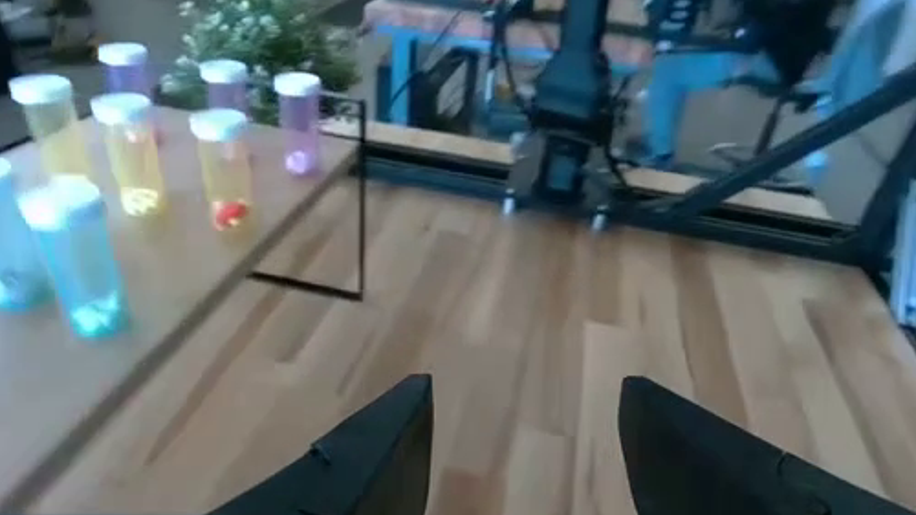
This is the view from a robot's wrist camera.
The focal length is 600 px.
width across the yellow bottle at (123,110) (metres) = 0.023
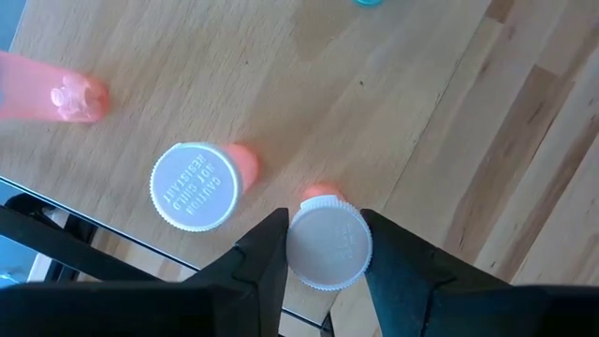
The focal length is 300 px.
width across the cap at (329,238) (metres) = 0.026
